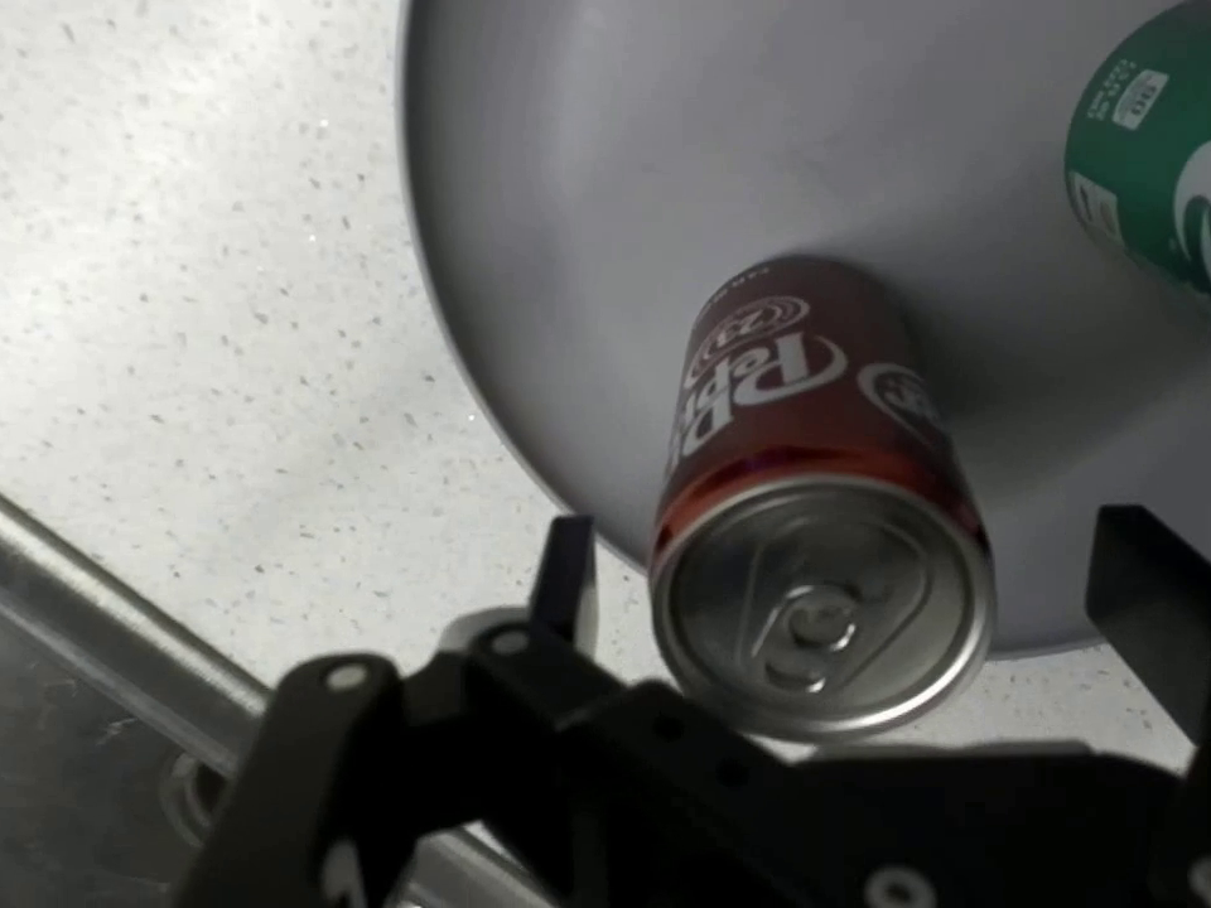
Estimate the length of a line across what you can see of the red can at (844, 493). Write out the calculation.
Real span ~ 4.8 cm
Endpoints: (656, 510), (968, 483)
Span in the image = sqrt((968 - 656)**2 + (510 - 483)**2) = 313 px
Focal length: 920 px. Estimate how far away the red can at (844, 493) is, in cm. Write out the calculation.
Distance from the camera = focal length * real span / span in the image = 920 * 4.8 / 313 = 14.1 cm
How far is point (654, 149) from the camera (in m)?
0.22
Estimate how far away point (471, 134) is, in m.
0.21
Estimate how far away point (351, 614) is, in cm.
28.8
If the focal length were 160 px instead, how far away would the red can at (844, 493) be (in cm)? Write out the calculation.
Distance from the camera = focal length * real span / span in the image = 160 * 4.8 / 313 = 2.5 cm
